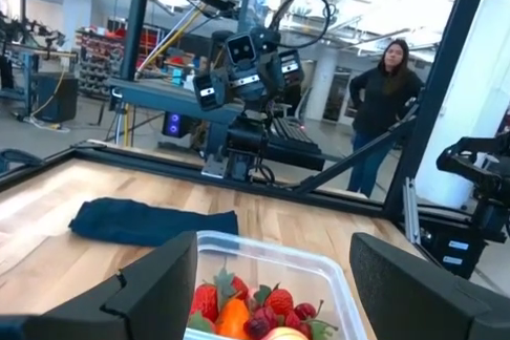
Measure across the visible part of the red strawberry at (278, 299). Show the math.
Real size ~ 2.6 cm
Edges: (270, 294), (292, 310)
Size in pixels = sqrt((292 - 270)**2 + (310 - 294)**2) = 27 px
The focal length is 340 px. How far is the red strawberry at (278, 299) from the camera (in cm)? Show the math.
Depth = focal length * real size / size in pixels = 340 * 2.6 / 27 = 32.7 cm
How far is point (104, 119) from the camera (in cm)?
410.2
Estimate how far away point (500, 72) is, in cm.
314.3
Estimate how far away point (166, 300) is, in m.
0.076
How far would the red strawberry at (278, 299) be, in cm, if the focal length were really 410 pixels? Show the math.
Depth = focal length * real size / size in pixels = 410 * 2.6 / 27 = 39.5 cm
